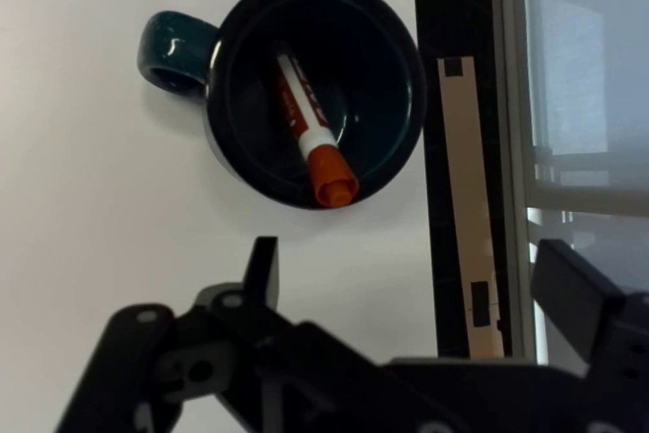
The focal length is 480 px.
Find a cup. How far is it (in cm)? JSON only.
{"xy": [379, 115], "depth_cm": 26.2}
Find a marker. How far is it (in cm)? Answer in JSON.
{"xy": [305, 111], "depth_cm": 23.2}
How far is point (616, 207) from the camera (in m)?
0.988
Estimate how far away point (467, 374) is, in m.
0.093
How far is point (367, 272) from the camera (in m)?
0.318
